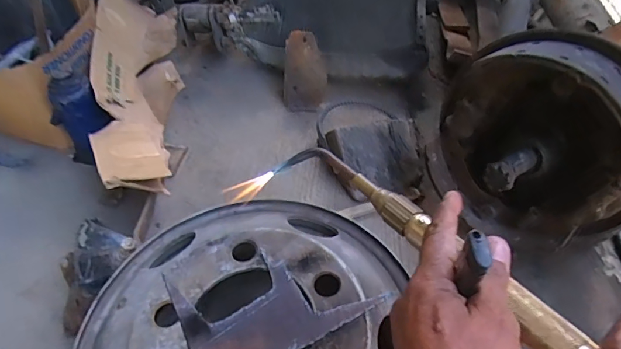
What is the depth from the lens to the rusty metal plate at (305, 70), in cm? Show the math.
Opposite edges: (307, 31), (305, 111)
Physical span across the line of sight ≈ 20.9 cm
Span in the image = √((307 − 305)² + (111 − 31)²) = 80 px
Focal length ≈ 430 px
Depth = focal length × physical span ÷ span in the image = 430 × 20.9 ÷ 80 = 112.3 cm
